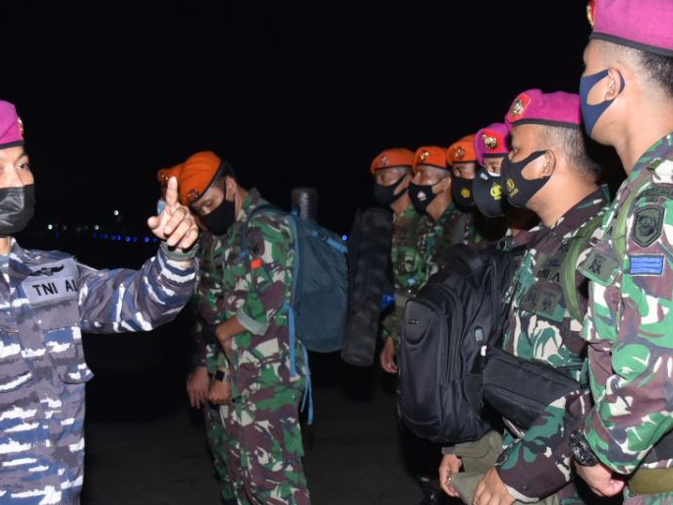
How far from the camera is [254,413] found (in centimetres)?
595

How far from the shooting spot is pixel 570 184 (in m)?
3.82

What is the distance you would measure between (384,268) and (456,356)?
4.05 metres

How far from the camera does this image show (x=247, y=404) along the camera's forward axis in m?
5.98

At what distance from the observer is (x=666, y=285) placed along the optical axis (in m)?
2.62

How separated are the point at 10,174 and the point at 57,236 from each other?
26.9 metres

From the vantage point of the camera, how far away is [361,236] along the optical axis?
7859 mm

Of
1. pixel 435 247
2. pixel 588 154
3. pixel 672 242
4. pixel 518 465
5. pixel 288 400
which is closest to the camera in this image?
pixel 672 242

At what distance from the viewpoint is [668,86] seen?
9.83 ft

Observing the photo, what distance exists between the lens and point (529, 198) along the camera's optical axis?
12.6ft

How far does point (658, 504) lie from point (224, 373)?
12.2 feet

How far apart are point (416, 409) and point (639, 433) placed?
3.68 feet

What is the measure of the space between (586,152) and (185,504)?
4.88 metres

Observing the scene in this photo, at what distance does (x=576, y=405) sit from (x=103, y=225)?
3248 cm

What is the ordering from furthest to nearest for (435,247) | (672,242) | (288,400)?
(435,247) → (288,400) → (672,242)

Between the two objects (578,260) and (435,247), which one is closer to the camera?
(578,260)

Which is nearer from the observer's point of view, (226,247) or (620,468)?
(620,468)

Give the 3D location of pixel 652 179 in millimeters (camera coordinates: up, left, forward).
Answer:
(178, -771, 2776)

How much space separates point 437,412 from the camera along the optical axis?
367 cm

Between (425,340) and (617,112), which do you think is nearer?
(617,112)

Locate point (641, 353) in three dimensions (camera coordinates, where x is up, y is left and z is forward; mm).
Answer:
(-233, -704, 2622)

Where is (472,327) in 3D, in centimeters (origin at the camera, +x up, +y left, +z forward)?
(-25, -45, 375)

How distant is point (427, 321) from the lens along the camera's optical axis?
3664 millimetres
